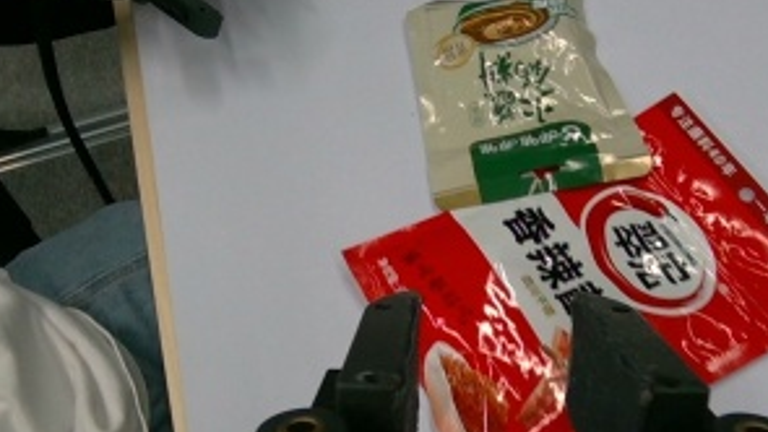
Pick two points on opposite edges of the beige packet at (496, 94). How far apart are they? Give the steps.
Real size ≈ 12.4 cm
Opposite edges: (421, 108), (608, 75)
Size in the image = √((608 - 421)² + (108 - 75)²) = 190 px
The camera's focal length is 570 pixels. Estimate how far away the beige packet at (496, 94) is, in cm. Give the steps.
Distance = focal length × real size / size in the image = 570 × 12.4 / 190 = 37.2 cm
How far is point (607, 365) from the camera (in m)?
0.084
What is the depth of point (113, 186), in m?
1.163
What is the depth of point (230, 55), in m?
0.411
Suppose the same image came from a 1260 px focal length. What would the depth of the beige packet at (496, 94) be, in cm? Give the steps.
Distance = focal length × real size / size in the image = 1260 × 12.4 / 190 = 82.2 cm
